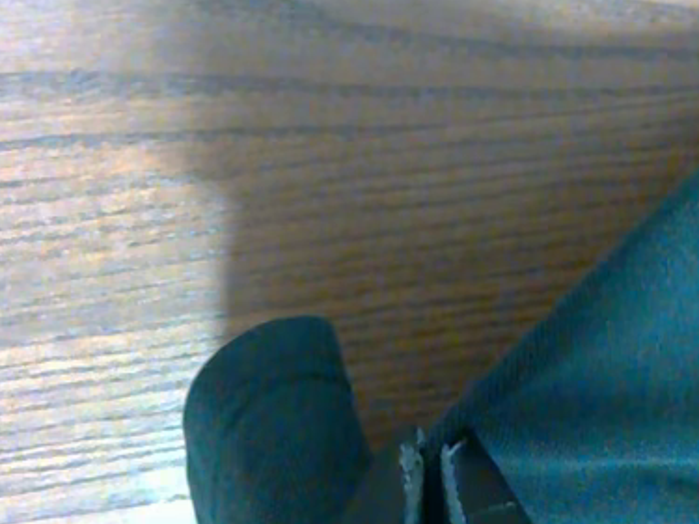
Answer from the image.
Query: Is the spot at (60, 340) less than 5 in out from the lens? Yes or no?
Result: no
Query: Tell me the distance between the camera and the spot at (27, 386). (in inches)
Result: 7.9 in
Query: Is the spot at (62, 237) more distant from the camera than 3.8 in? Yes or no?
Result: yes
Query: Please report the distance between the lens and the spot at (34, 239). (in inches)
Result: 7.7 in
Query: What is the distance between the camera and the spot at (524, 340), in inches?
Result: 7.6 in
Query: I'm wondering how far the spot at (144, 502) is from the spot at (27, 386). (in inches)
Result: 2.0 in
